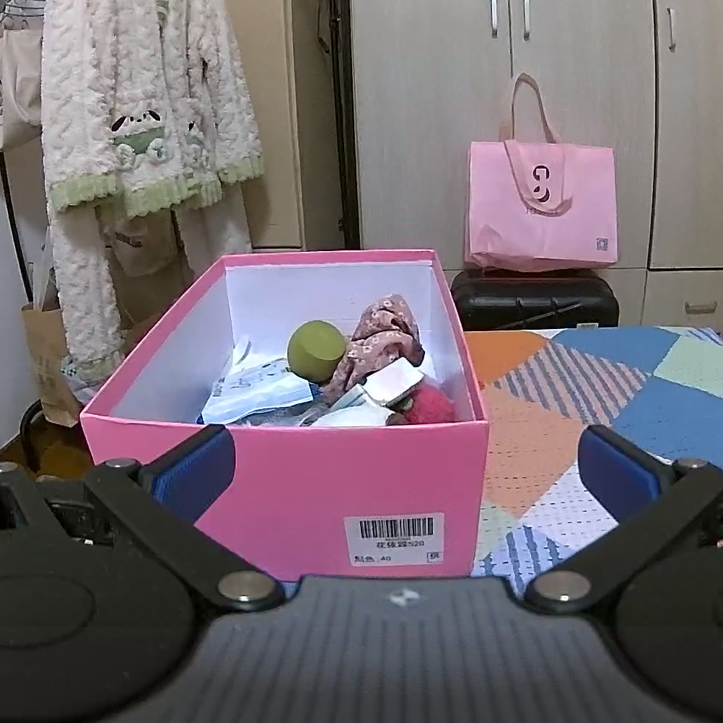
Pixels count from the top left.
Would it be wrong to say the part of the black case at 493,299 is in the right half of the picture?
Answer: no
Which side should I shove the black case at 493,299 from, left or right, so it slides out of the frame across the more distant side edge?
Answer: right
